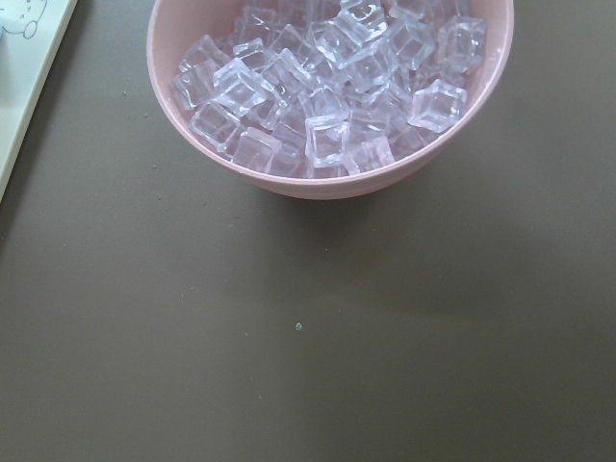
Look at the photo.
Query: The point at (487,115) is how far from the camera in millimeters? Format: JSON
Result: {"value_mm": 326}
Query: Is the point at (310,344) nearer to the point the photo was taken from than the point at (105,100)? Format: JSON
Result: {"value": true}
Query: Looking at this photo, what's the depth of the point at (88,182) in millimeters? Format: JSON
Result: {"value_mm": 345}
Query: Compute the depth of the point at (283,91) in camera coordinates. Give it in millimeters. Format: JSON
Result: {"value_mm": 280}
